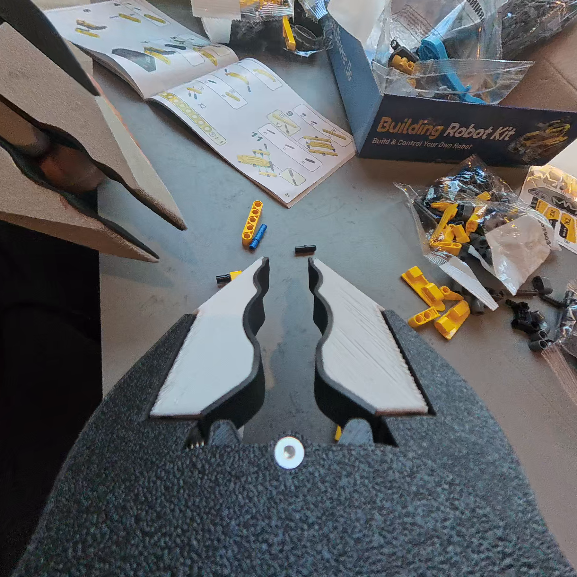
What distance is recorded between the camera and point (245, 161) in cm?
23.3

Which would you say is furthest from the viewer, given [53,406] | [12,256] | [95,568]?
[12,256]

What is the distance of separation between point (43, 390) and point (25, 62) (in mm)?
229

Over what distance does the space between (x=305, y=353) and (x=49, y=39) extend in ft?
0.630

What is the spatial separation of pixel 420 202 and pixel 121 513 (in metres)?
0.268

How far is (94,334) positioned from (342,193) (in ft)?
0.953

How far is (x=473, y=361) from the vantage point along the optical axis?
7.10 inches

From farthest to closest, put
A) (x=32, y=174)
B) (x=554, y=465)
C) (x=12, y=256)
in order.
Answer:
(x=12, y=256) > (x=554, y=465) > (x=32, y=174)

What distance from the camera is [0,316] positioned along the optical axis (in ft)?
0.787

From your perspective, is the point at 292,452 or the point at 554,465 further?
the point at 554,465

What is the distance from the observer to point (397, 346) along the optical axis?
0.081m

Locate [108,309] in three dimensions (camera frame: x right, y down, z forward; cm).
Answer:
(-11.1, 1.3, 16.2)

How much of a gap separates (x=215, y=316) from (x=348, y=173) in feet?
0.703

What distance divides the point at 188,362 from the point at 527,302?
262mm

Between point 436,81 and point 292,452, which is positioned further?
point 436,81

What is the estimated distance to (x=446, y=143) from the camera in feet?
0.826

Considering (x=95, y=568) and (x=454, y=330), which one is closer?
(x=95, y=568)

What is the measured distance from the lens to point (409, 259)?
21.3 centimetres

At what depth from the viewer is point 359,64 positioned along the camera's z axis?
24.8 cm

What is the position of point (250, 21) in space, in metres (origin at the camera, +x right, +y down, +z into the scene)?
(-0.042, -0.299, 0.288)

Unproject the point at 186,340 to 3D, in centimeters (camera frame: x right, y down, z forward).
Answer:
(-3.3, 1.7, 8.3)

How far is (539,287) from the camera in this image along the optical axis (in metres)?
0.212

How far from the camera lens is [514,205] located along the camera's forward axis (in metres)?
0.218
